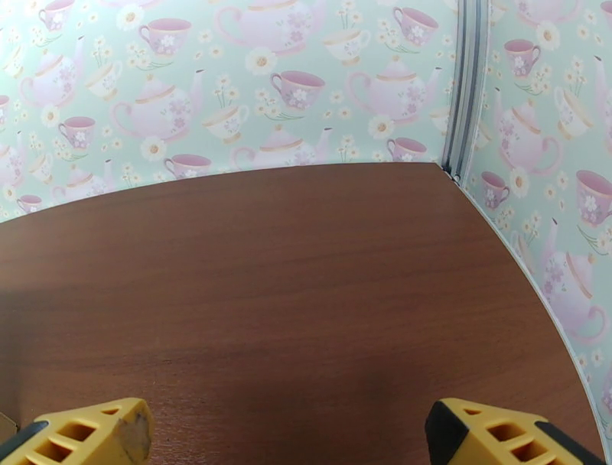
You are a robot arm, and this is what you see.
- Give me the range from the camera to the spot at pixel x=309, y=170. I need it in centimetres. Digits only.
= 39.4
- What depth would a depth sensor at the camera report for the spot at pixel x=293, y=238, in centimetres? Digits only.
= 29.8
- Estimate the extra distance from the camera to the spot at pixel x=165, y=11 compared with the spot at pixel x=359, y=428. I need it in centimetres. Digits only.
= 10.9
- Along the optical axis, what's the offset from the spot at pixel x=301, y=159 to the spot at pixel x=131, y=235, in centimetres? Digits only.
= -13.0
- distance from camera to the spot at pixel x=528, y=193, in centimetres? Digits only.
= 30.7
